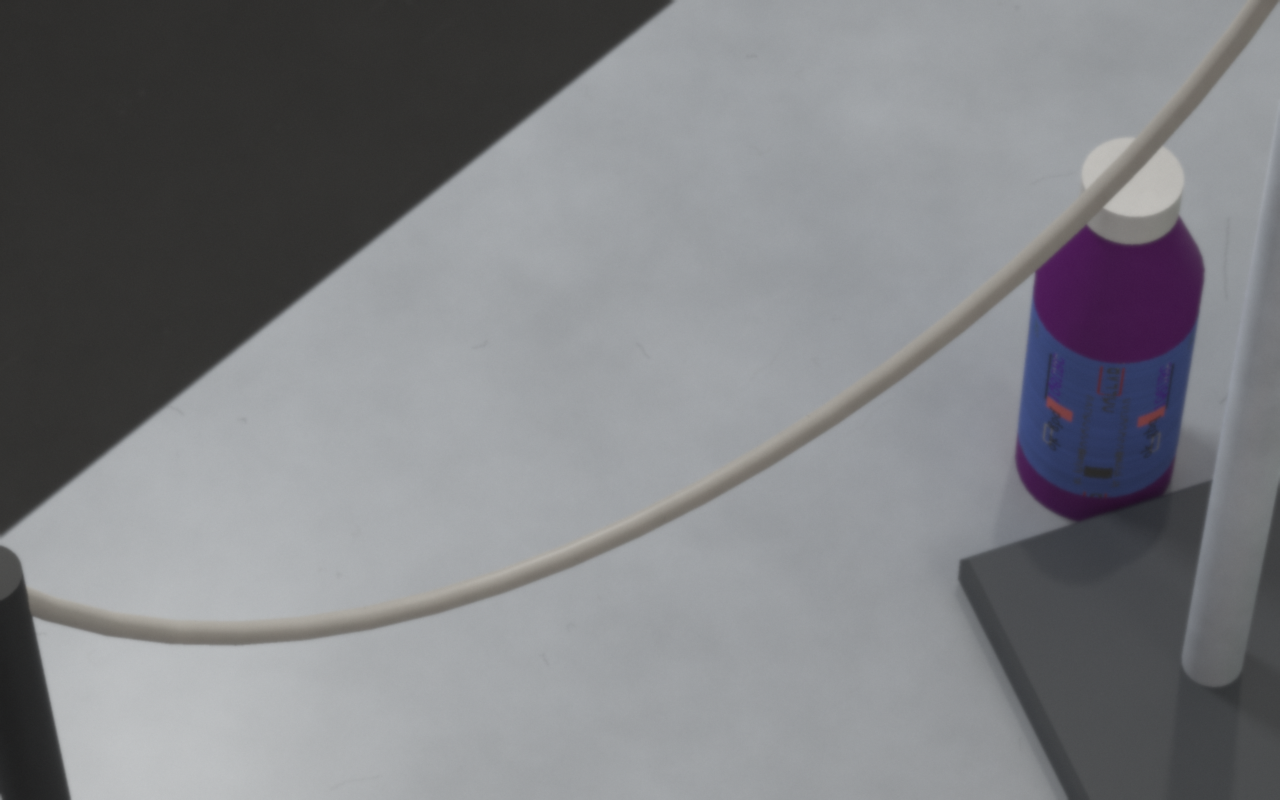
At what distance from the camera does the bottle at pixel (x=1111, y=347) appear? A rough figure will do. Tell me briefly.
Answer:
Approximately 4ft.
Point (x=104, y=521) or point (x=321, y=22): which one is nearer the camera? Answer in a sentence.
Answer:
That's point (x=104, y=521).
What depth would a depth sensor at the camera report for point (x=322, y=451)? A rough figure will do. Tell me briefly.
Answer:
Approximately 5ft.
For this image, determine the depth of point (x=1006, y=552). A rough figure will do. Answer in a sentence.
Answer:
The camera is 4ft from point (x=1006, y=552).
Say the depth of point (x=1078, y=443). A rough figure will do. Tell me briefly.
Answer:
4ft.
